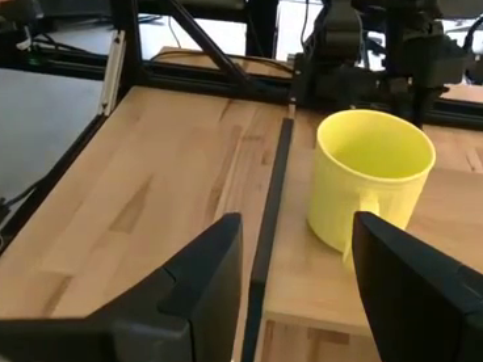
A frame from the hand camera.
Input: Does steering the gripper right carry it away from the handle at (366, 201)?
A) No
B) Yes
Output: A) No
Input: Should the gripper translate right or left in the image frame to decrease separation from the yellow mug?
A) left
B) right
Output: B) right
